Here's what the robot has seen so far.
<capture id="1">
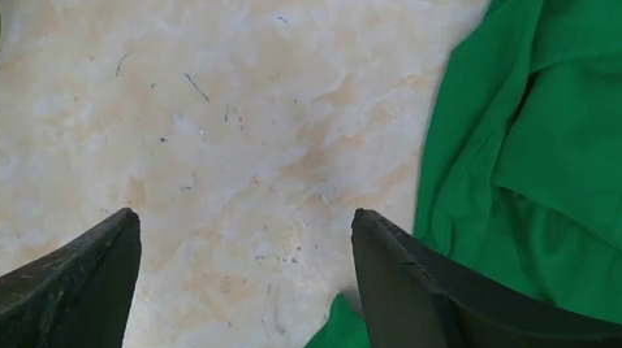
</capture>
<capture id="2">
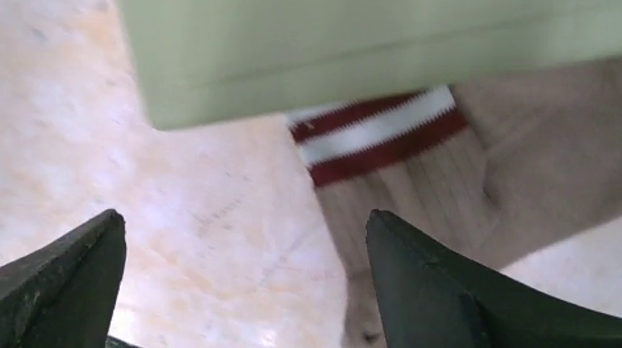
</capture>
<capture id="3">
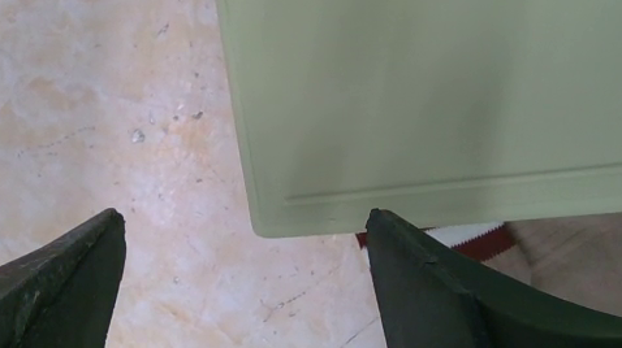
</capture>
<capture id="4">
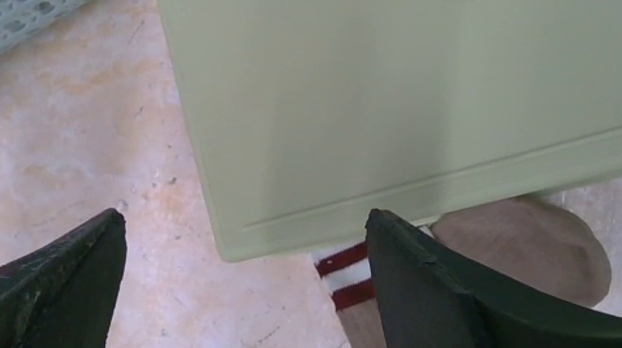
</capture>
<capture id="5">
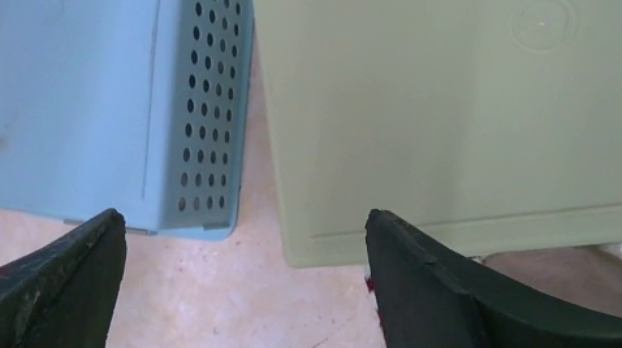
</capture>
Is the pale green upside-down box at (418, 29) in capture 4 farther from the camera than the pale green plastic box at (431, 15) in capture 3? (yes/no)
Yes.
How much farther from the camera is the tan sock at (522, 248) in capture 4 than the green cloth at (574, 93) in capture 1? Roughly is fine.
4 cm.
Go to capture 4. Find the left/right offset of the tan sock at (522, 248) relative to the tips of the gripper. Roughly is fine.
Right 14 cm.
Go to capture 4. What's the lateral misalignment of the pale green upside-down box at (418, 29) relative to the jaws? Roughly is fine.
Right 7 cm.
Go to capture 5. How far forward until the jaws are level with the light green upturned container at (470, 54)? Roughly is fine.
10 cm.
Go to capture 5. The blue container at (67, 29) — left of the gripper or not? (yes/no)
Yes.
